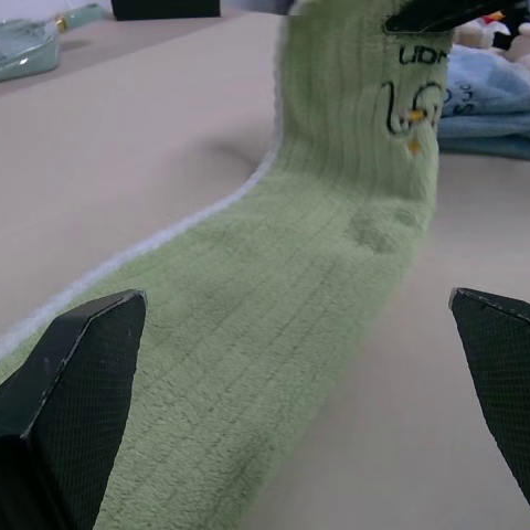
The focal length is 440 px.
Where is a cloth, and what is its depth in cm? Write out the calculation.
Position in the image: (497, 115)
Edge pixels: (496, 154), (511, 63)
Apparent span = √((511 - 496)² + (154 - 63)²) = 92 px
True span ≈ 7.5 cm
Distance from the camera = focal length · true span / apparent span = 440 · 7.5 / 92 = 35.9 cm
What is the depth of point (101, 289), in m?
0.205
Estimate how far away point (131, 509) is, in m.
0.134
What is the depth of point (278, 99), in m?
0.278
